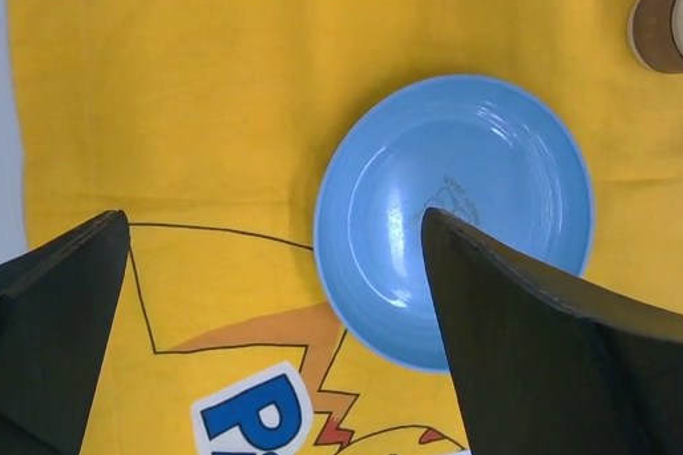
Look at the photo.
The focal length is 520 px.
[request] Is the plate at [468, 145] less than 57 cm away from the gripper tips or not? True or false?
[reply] True
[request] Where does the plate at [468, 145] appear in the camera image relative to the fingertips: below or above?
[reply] Above
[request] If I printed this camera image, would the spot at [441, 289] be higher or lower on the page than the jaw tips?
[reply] Lower
